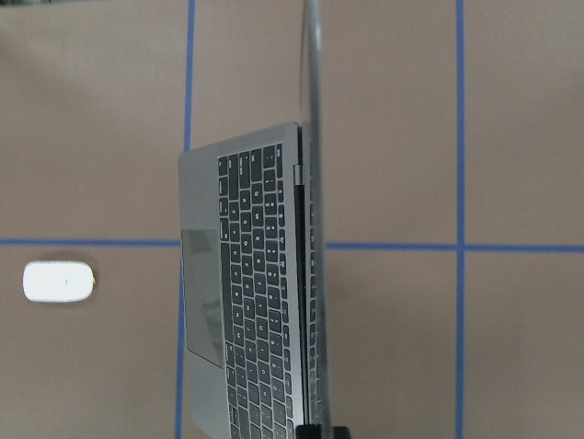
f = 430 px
The mouse located at (59, 282) lies at roughly 0.66 m from the camera.
The distance from the mouse located at (59, 282) to the laptop located at (246, 285) is 0.49 m.
The actual distance between point (351, 75) and point (178, 113) is close to 0.27 m.
Ranking point (173, 282) and the laptop located at (246, 285) by depth, the farther comes out as point (173, 282).
